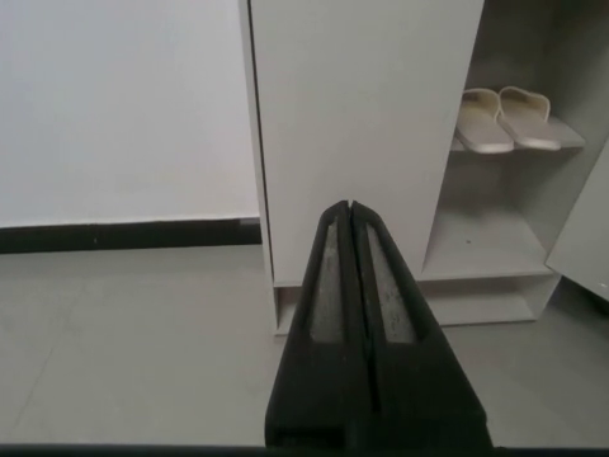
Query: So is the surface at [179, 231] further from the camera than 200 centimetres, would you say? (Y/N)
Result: N
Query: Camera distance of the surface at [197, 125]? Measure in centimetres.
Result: About 67.7 centimetres
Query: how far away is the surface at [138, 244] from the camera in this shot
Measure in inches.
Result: About 31.8 inches
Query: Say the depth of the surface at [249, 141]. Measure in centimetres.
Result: About 70.0 centimetres
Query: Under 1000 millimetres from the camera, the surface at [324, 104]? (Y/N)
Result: Y
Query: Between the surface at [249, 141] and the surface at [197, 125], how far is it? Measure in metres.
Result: About 0.087 metres
